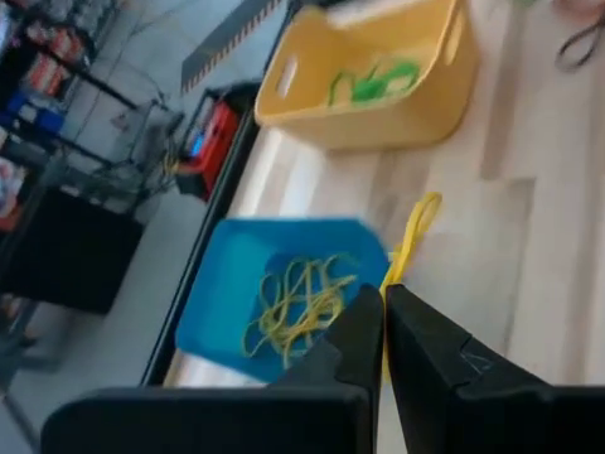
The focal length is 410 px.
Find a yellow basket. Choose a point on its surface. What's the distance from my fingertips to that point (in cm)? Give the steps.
Where the fingertips would meet: at (384, 302), depth ≈ 11.0 cm
Yellow basket: at (422, 33), depth ≈ 39.8 cm
Ahead = object depth − fingertip depth = 39.8 − 11.0 = 28.8 cm
Right of the fingertips ≈ 6.5 cm
Down from the fingertips ≈ -21.2 cm
Distance = √(ahead² + right² + down²) = √(28.8² + 6.5² + (-21.2)²) = 36.3 cm
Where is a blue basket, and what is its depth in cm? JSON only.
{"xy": [251, 250], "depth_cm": 41.2}
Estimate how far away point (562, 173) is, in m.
0.28
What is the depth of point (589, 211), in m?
0.26
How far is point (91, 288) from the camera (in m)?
2.34
